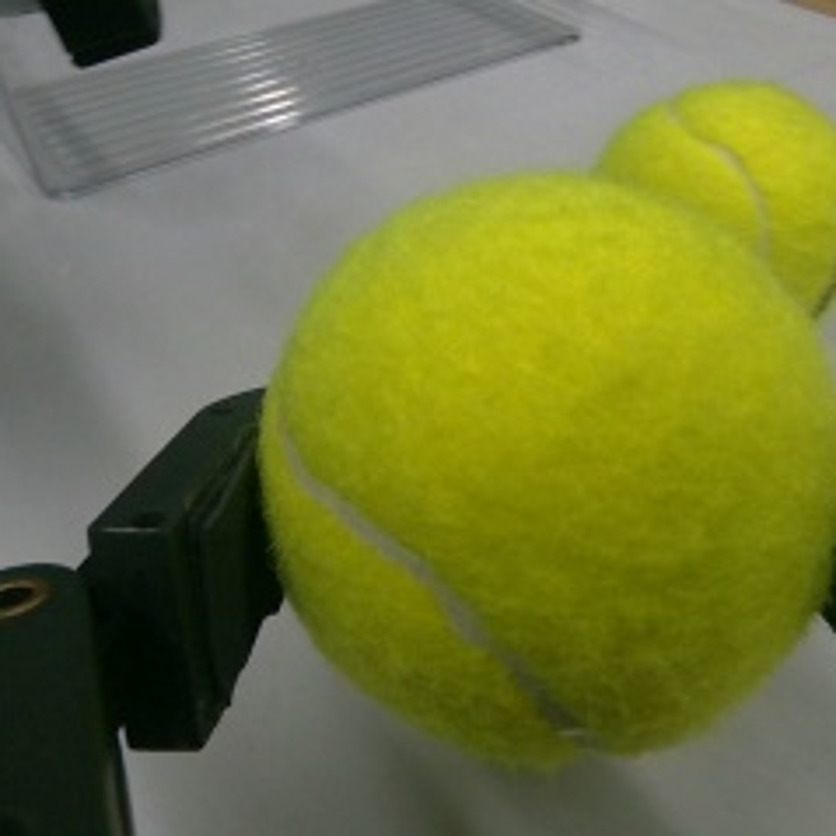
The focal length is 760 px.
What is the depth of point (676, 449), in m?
0.063
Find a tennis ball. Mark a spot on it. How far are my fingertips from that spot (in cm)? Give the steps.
Where the fingertips would meet: pixel (534, 477), depth: about 11.2 cm
Tennis ball: pixel (554, 445), depth: about 6.2 cm
Ahead = object depth - fingertip depth = 6.2 - 11.2 = -5.0 cm
Right of the fingertips: about -0.2 cm
Down from the fingertips: about -0.6 cm
Straight-line distance = sqrt(ahead^2 + right^2 + down^2) = sqrt((-5.0)^2 + (-0.2)^2 + (-0.6)^2) = 5.0 cm
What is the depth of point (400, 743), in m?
0.130
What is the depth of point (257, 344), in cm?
20.0
